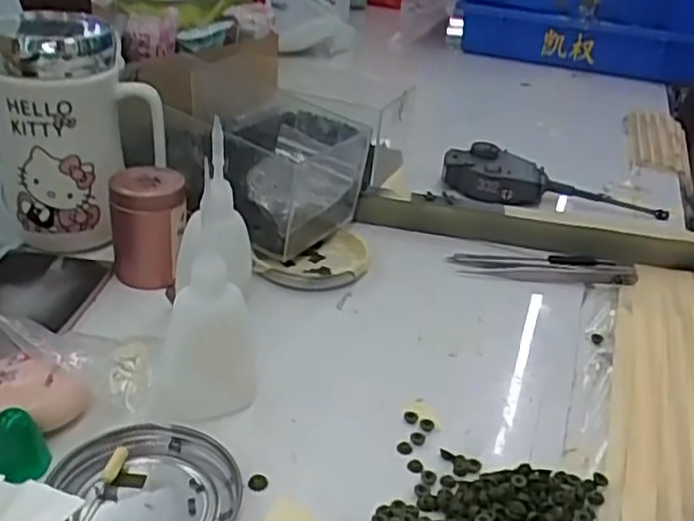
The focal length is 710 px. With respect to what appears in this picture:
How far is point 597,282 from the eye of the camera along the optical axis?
1.608 feet

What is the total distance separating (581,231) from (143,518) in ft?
1.187

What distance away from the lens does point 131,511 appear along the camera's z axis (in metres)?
0.295

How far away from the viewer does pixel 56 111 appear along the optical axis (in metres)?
0.417

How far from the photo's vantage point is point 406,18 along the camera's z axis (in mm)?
1202

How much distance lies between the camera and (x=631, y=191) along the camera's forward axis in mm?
652

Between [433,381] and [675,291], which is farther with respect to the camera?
[675,291]

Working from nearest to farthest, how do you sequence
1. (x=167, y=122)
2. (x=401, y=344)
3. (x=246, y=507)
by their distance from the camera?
(x=246, y=507) → (x=401, y=344) → (x=167, y=122)

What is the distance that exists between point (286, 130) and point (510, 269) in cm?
19.0

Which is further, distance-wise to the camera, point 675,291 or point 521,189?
point 521,189

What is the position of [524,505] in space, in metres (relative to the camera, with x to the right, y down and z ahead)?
(0.076, 0.105, 0.305)

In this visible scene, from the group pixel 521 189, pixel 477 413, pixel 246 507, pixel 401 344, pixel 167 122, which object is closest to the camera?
pixel 246 507

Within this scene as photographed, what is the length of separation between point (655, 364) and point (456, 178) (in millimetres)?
245

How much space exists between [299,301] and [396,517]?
168mm

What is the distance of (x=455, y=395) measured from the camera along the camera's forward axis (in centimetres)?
38.0

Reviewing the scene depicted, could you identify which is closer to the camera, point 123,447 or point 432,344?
point 123,447

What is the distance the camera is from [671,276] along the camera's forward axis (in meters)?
0.514

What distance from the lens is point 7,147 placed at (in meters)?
0.431

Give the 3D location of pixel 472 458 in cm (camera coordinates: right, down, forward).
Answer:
(5.9, 9.3, 33.5)

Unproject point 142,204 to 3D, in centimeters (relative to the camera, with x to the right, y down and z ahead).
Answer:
(-11.8, -3.3, 41.2)

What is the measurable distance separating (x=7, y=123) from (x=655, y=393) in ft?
1.318

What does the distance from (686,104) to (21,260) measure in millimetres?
1336

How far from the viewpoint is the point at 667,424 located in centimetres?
36.5
